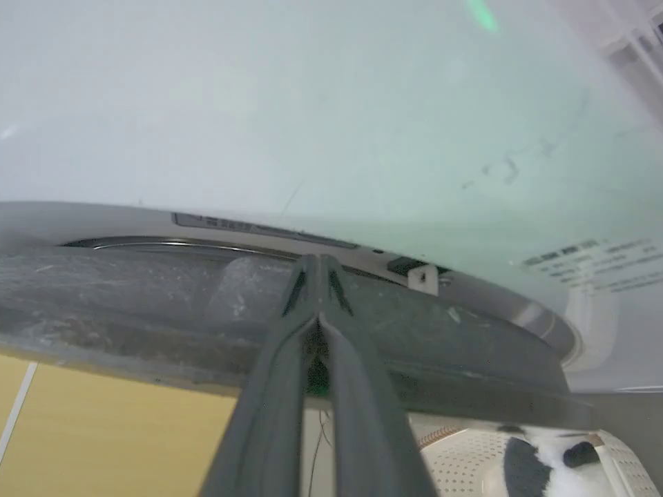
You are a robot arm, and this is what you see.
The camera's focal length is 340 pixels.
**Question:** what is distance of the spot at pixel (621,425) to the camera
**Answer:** 415 mm.

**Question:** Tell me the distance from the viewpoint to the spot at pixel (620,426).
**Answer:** 414 mm.

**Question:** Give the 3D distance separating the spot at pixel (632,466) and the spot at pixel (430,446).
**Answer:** 251 mm.

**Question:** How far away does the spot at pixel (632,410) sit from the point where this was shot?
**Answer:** 424 mm.

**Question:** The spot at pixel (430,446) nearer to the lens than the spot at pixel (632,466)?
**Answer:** No.

